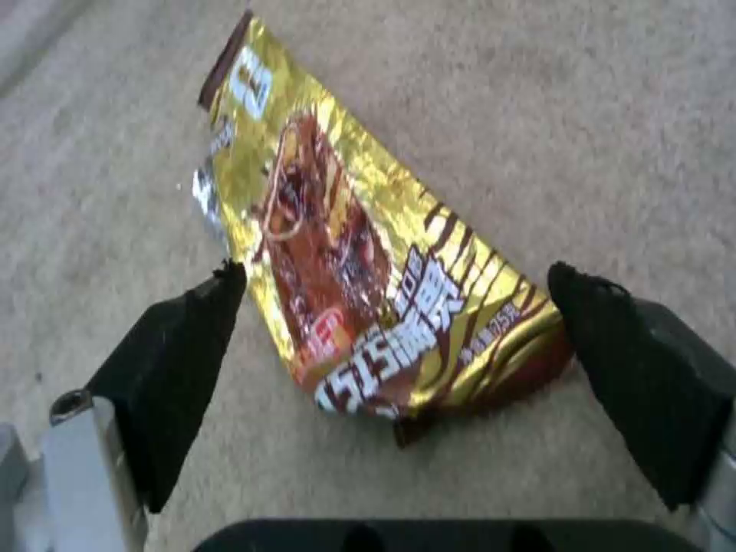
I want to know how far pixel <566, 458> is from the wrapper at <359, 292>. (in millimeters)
They're about 74 millimeters apart.
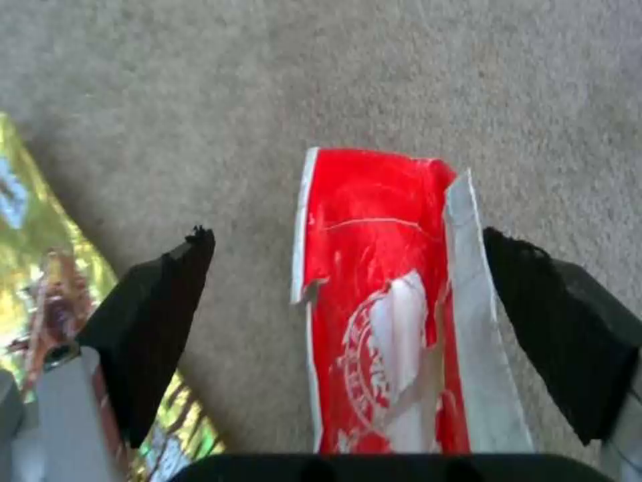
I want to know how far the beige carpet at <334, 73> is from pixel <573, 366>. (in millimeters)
They're about 155 millimeters apart.
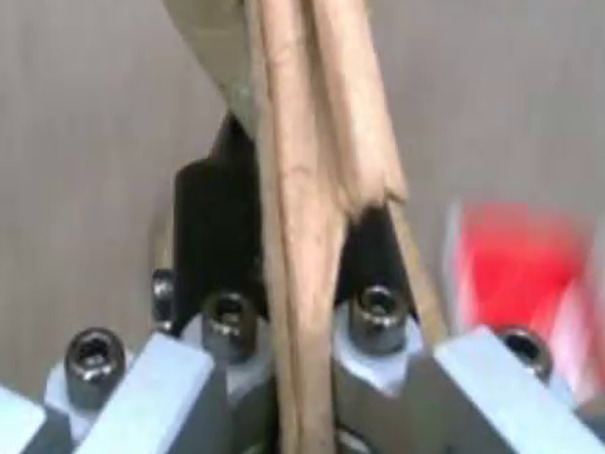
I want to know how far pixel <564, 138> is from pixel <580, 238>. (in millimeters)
They're about 62 millimeters apart.
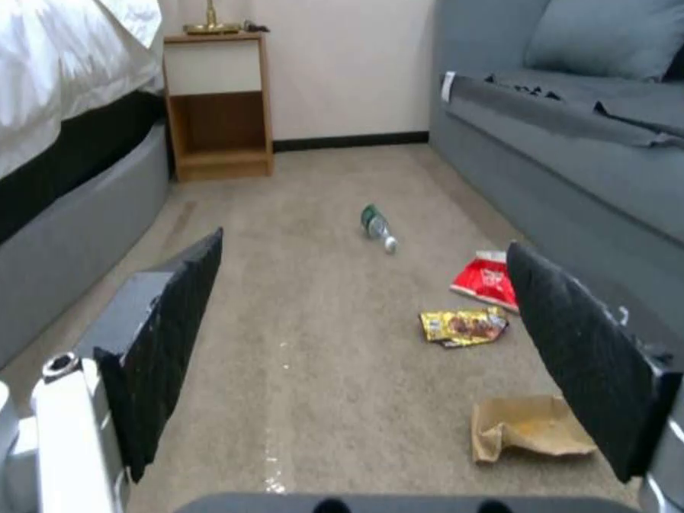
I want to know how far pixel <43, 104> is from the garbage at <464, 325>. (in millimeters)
They're about 922 millimeters apart.
